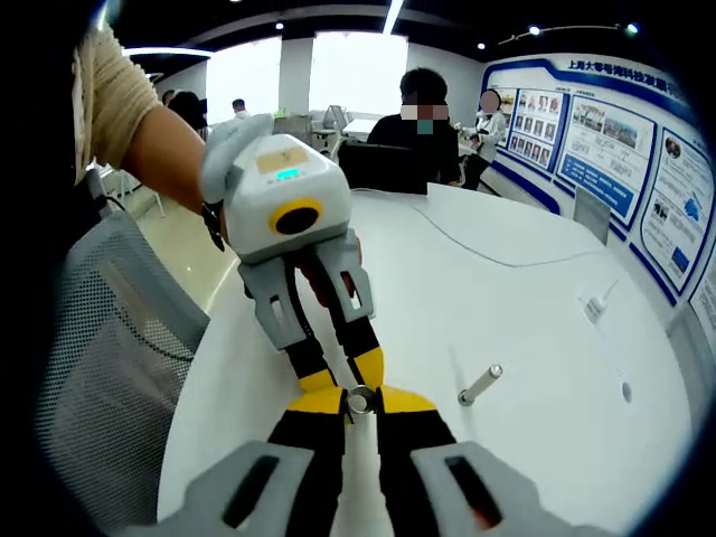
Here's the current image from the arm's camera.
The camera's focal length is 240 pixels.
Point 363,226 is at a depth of 40.6cm.
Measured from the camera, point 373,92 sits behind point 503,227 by 273.0cm.
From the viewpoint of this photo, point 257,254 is 13.2cm away.
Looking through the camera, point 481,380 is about 15.7cm away.
